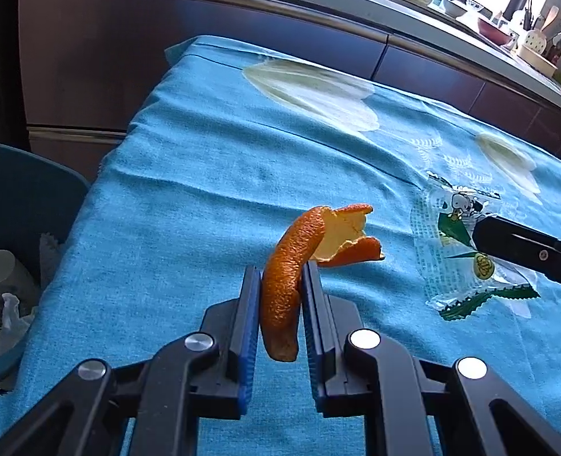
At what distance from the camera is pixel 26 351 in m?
0.123

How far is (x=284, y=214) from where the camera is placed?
228 millimetres

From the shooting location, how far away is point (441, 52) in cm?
64.8

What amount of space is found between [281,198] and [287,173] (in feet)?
0.090

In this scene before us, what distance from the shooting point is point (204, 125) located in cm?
26.1

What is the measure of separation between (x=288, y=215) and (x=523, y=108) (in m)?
1.019

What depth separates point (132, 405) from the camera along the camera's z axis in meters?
0.069

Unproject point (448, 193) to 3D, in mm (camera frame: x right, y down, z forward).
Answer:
(78, -14, 150)

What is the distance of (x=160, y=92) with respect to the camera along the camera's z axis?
0.274 metres

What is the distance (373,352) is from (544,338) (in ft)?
0.833

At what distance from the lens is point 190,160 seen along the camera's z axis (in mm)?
234

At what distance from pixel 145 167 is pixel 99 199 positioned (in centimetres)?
4.1

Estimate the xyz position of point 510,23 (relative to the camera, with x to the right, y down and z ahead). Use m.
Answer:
(1.137, -0.950, 1.226)

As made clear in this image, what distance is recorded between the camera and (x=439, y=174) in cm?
33.2

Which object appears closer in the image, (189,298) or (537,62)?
(189,298)

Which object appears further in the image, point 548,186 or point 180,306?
point 548,186

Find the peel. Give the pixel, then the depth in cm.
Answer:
(284, 294), 11.5 cm

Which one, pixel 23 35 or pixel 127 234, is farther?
pixel 23 35
